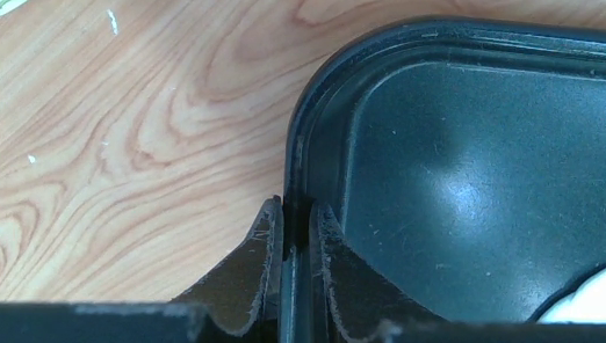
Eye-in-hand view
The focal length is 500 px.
How far would I have to move to get from the surface at [533, 224] to the surface at [98, 15] in a straight line? Answer in m. Digits only. 0.148
What's the range from the camera to the surface at [581, 94]? Answer in m. Digits only. 0.137
depth from camera for the surface at [533, 224]
Answer in m. Digits only. 0.155
How far is the surface at [216, 114] from me, looking through this camera? Answer in m. Digits only. 0.159
I want to know how far the surface at [164, 275] is from the camera. Answer in m. Digits only. 0.194
